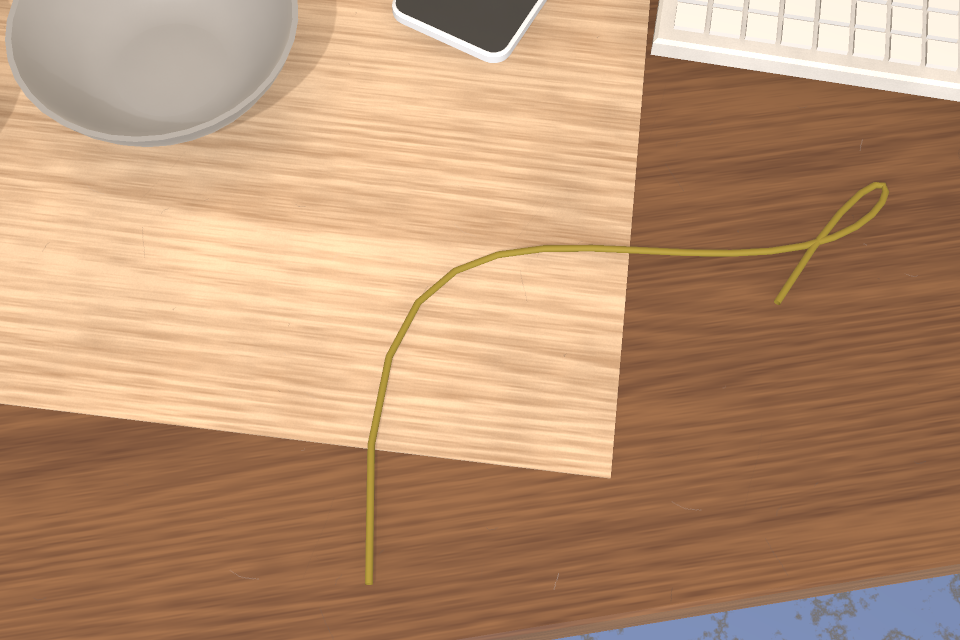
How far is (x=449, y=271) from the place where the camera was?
22.87 inches

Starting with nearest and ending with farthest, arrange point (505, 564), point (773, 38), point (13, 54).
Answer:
1. point (505, 564)
2. point (13, 54)
3. point (773, 38)

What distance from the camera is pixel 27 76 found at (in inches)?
23.07

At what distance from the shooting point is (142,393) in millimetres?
556

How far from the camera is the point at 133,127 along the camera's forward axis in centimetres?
61.1

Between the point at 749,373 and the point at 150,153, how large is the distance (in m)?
0.323

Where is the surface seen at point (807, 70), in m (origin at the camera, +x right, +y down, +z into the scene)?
(0.174, -0.132, 0.628)

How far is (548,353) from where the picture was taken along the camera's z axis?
56.6cm

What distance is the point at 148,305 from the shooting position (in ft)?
1.887

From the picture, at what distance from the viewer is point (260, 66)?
62.0 centimetres

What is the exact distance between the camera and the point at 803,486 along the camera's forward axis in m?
0.540

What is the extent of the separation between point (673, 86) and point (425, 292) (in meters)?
0.181

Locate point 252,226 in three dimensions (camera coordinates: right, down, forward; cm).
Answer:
(-11.4, -4.7, 59.4)

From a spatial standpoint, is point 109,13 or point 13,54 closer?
point 13,54

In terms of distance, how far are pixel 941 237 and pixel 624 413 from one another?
190 millimetres

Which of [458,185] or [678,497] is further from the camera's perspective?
[458,185]

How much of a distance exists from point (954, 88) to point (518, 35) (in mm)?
231
